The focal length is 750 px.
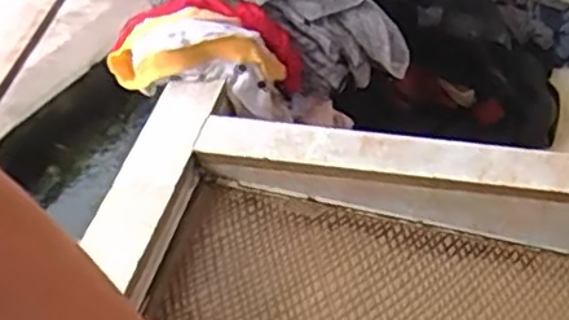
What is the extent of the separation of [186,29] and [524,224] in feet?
0.98

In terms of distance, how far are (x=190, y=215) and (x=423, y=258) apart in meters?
0.17

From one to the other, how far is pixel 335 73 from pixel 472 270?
9.25 inches

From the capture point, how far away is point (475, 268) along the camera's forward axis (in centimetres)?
53.6

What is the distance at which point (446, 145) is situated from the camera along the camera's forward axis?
543mm

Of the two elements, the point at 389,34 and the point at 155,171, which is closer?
the point at 155,171

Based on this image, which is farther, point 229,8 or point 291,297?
point 229,8

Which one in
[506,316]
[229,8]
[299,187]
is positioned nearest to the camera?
[506,316]

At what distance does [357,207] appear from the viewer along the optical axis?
0.56 metres

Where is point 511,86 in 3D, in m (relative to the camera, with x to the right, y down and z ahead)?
(0.252, -0.082, 0.809)

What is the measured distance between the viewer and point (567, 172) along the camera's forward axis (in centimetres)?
50.8

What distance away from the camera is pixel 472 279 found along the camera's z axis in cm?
53.1

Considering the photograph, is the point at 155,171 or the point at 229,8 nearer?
the point at 155,171

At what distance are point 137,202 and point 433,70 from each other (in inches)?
16.11

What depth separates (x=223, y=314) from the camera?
510 mm

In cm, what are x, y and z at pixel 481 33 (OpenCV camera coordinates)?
(22.2, -14.3, 82.6)

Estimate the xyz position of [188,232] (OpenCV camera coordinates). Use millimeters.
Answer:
(-67, 52, 553)

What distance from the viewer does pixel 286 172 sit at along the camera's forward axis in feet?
1.83

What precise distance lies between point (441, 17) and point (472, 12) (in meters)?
0.04

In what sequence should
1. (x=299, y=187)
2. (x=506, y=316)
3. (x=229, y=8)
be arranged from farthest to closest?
1. (x=229, y=8)
2. (x=299, y=187)
3. (x=506, y=316)

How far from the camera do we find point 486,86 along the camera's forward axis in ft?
2.68

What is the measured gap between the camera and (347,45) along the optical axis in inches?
25.77

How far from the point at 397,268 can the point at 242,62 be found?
0.686 feet
